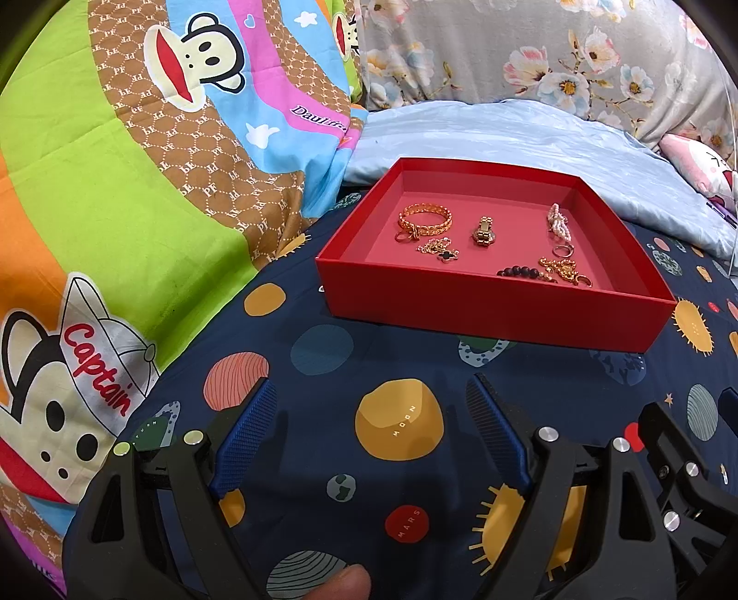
What's the z-distance of the red tray near (485, 309) from the camera? Answer in a sentence.
That's 15.1 cm.
Camera-to-point at (430, 371) range? Tell me briefly.
Roughly 15.5 cm from the viewpoint.
Let me check the distance from the point at (188, 355) to the red tray near (485, 309). Tell me briefly.
About 21.2 cm, straight-line.
The point at (479, 266) to the point at (473, 166), how far? Answer in a sentence.
They're about 16.0 cm apart.
